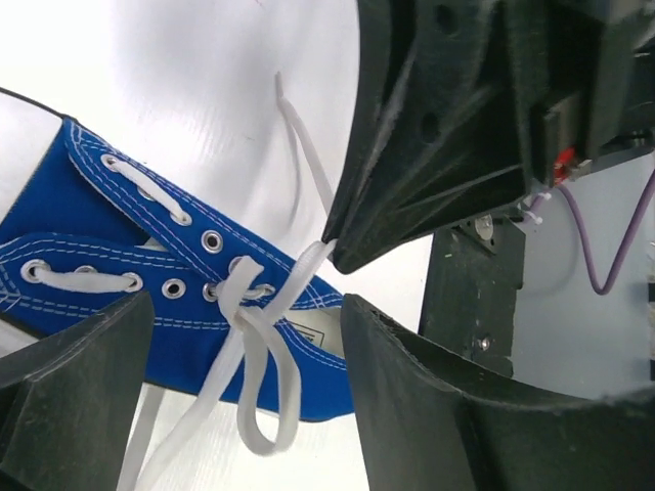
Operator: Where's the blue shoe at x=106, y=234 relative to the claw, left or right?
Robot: left
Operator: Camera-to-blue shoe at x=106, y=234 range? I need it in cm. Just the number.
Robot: 17.2
